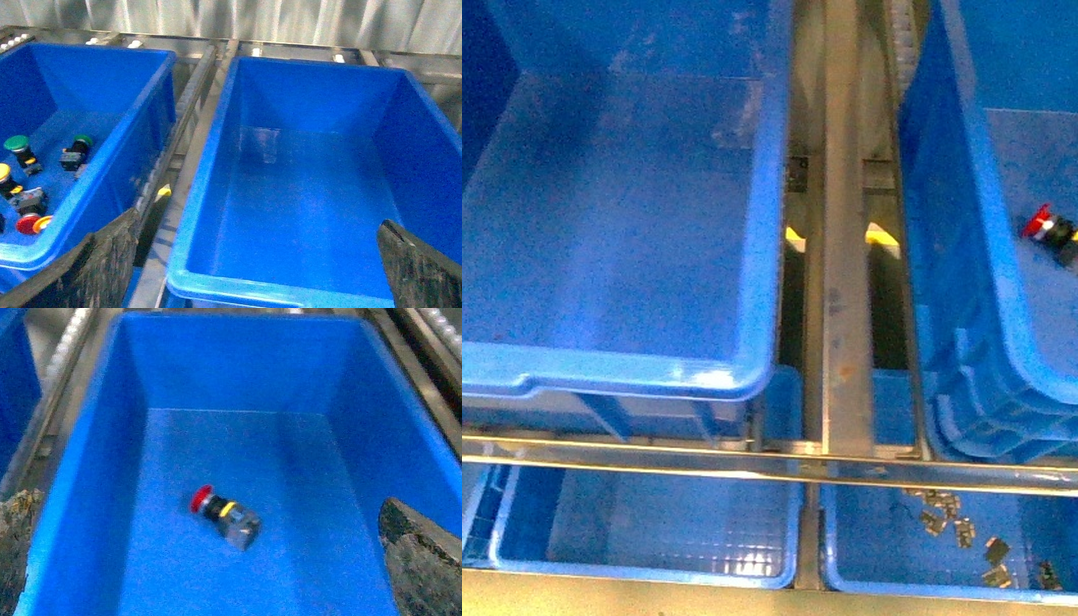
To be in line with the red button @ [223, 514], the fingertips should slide 50 mm to the right.
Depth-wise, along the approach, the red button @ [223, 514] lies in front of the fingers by 268 mm.
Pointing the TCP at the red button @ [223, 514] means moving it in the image down.
